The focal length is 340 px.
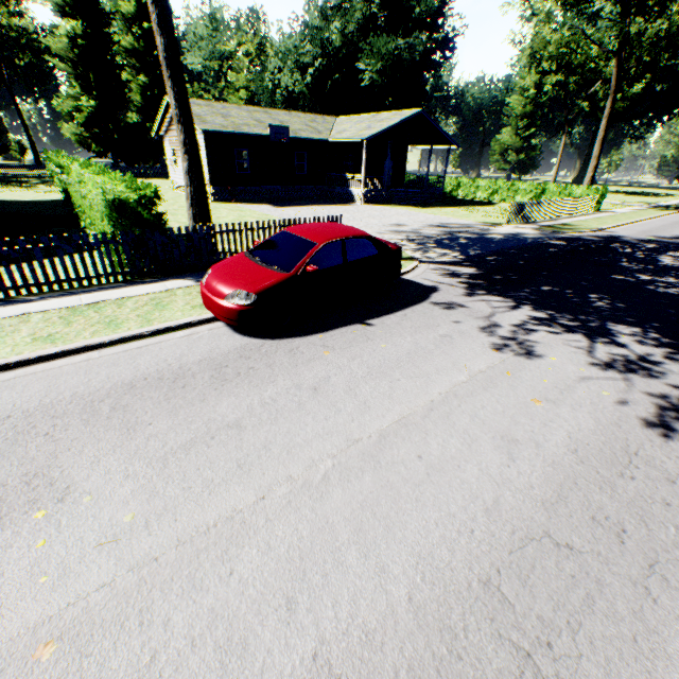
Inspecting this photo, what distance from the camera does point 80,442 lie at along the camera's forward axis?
3.98 meters

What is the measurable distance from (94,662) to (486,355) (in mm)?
6074

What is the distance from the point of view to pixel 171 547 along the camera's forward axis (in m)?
2.96

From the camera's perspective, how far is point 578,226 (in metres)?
19.9

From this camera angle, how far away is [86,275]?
27.4 feet

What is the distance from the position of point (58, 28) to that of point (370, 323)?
58.6 meters

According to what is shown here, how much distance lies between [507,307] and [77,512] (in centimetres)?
867

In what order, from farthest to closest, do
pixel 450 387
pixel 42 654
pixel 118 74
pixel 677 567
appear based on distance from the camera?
pixel 118 74 → pixel 450 387 → pixel 677 567 → pixel 42 654

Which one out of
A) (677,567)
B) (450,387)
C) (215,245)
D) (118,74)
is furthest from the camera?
(118,74)

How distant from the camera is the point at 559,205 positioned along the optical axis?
75.6 ft

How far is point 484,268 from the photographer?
37.0ft

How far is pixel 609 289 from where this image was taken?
9836 millimetres

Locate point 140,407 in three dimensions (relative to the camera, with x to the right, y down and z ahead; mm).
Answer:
(-2678, 921, 4570)

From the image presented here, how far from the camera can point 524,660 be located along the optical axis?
2367 millimetres

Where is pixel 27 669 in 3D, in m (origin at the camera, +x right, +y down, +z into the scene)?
(-2.05, 2.17, 2.23)

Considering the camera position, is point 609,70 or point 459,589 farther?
point 609,70

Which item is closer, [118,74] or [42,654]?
[42,654]

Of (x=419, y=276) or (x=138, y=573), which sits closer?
(x=138, y=573)

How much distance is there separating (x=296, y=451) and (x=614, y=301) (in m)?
9.44

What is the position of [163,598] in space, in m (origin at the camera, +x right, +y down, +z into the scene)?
(-1.35, 2.00, 2.62)

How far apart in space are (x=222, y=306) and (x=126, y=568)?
4.29 metres

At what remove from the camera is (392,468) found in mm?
3809

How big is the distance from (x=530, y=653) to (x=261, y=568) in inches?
81.8
